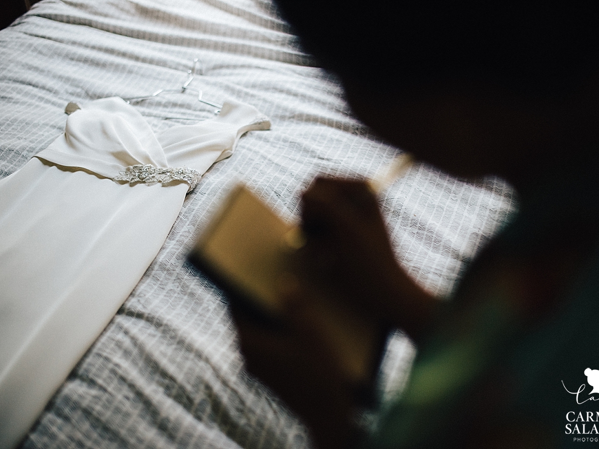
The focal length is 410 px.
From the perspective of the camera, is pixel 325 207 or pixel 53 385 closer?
pixel 325 207

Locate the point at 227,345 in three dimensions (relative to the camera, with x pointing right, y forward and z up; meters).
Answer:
(-0.12, 0.68, -0.20)

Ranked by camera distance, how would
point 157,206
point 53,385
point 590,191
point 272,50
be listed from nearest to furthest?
point 590,191 < point 53,385 < point 157,206 < point 272,50

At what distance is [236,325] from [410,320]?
1.24ft

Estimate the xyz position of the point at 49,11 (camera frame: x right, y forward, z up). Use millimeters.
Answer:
(-1025, 1687, 875)

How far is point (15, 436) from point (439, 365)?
668 millimetres

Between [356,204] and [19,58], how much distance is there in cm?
167

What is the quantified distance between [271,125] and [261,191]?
352 millimetres

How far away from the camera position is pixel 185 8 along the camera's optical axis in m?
1.67

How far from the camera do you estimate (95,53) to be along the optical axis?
1486mm

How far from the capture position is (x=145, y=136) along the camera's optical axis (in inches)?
45.1

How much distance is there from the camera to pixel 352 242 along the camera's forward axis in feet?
0.86

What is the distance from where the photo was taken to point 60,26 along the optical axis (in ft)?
5.33

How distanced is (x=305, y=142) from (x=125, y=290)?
594 mm

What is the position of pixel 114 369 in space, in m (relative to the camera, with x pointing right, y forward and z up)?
(-0.30, 0.67, -0.24)

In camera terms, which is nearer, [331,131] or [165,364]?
[165,364]

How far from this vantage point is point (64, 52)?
149 cm

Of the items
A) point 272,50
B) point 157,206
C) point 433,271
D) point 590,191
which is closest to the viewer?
point 590,191

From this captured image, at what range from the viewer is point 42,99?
1.32m

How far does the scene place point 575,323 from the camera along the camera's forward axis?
0.21 meters

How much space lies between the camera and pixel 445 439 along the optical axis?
241mm

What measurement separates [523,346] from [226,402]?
51 centimetres

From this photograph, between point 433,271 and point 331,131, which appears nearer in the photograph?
point 433,271
